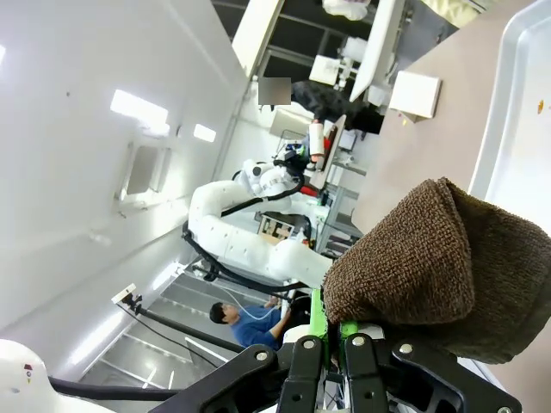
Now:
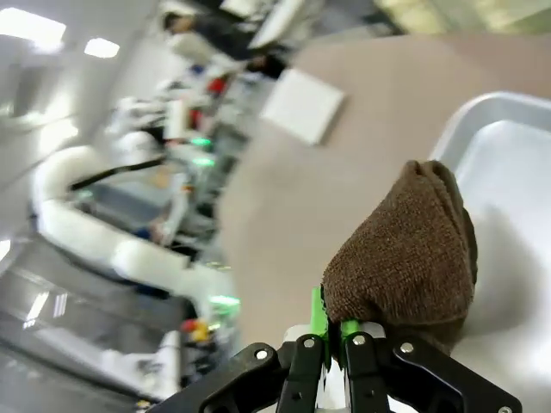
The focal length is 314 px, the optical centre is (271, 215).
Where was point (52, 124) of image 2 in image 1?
[164, 204]
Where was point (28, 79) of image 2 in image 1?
[143, 158]
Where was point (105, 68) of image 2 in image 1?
[208, 152]
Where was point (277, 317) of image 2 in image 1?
hidden
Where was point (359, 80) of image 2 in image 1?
[447, 66]
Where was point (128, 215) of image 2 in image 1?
[246, 289]
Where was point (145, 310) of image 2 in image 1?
hidden
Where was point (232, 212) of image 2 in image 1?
[373, 209]
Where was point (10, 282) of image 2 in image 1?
[130, 347]
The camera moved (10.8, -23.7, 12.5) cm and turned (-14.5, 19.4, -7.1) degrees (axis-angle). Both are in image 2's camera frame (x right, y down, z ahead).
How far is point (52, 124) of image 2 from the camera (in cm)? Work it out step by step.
In image 1: (164, 204)
Lens distortion: too large to triangulate
Estimated depth ≈ 299.5 cm
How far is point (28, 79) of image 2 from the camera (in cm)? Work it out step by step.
In image 1: (143, 158)
Lens distortion: too large to triangulate
Estimated depth ≈ 201.8 cm
